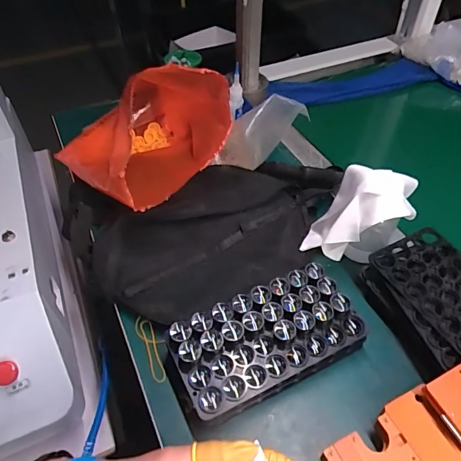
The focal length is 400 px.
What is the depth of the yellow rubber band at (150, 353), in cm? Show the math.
Opposite edges: (139, 316), (163, 382)
True size ≈ 7.8 cm
Size in the image = √((163 − 139)² + (382 − 316)²) = 70 px
Depth = focal length × true size ÷ size in the image = 400 × 7.8 ÷ 70 = 44.6 cm
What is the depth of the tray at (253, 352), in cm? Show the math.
Opposite edges: (180, 379), (349, 299)
True size ≈ 19.7 cm
Size in the image = √((349 − 180)² + (379 − 299)²) = 187 px
Depth = focal length × true size ÷ size in the image = 400 × 19.7 ÷ 187 = 42.1 cm
